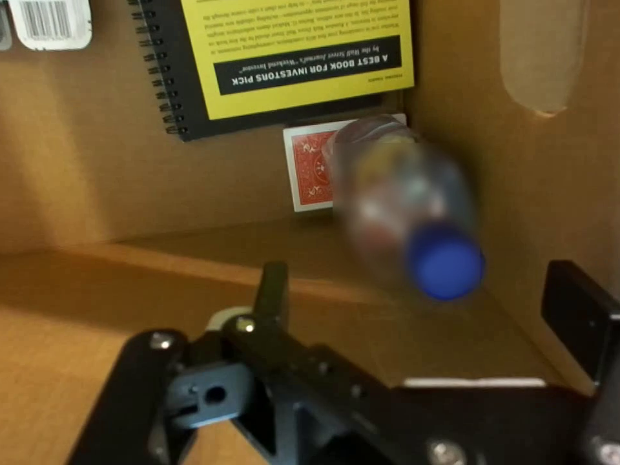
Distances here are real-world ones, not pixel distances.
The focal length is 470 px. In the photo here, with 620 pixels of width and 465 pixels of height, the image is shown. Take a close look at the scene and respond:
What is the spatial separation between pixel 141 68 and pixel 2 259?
0.585 feet

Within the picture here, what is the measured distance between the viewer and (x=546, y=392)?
92 mm

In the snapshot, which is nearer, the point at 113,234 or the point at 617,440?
the point at 617,440

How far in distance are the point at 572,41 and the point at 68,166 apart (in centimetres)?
33.0

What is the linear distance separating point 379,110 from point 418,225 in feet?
0.502

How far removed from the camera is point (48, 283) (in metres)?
0.321

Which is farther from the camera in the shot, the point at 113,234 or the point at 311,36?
the point at 113,234

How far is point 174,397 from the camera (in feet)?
0.333

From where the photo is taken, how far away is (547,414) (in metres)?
0.086

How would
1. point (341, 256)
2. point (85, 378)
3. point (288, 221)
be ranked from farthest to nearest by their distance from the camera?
point (288, 221) → point (341, 256) → point (85, 378)

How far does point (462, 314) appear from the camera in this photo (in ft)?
0.757

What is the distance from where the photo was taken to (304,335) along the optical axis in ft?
0.758

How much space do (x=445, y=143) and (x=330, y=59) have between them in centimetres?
9.5

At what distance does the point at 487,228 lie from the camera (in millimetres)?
233

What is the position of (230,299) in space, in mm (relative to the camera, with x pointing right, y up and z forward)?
(-46, -39, 279)

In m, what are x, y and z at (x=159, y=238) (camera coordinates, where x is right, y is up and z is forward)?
(-0.118, -0.005, 0.379)

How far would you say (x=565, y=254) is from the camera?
0.169m
